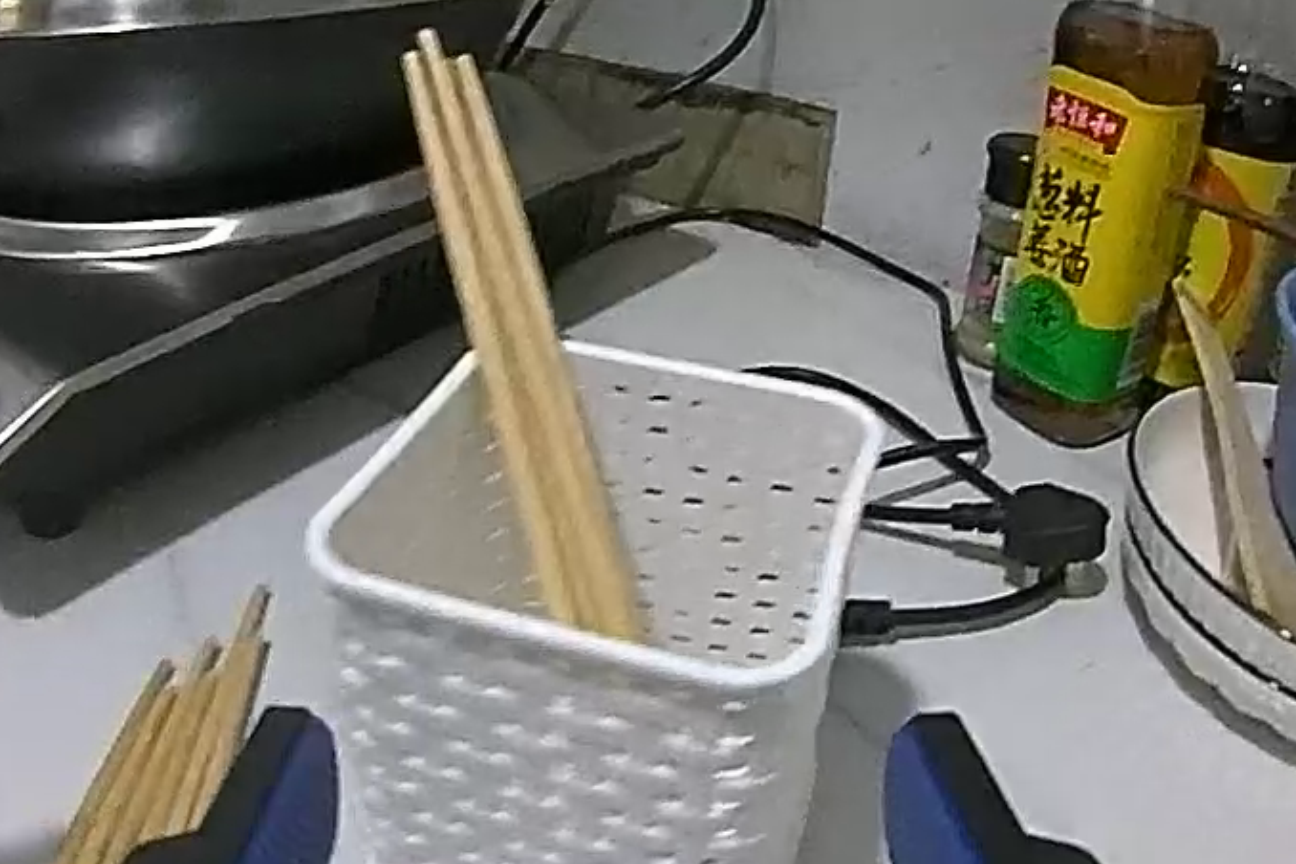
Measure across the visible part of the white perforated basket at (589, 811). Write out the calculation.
Real size ≈ 9.2 cm
Edges: (335, 619), (819, 714)
Size in the image = √((819 - 335)² + (714 - 619)²) = 493 px
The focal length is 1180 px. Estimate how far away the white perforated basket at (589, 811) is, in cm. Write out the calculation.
Depth = focal length × real size / size in the image = 1180 × 9.2 / 493 = 22.0 cm
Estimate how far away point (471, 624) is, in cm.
20.3
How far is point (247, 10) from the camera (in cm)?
39.1
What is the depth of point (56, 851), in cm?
28.1
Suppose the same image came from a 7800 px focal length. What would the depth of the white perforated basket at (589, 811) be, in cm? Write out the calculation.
Depth = focal length × real size / size in the image = 7800 × 9.2 / 493 = 145.6 cm
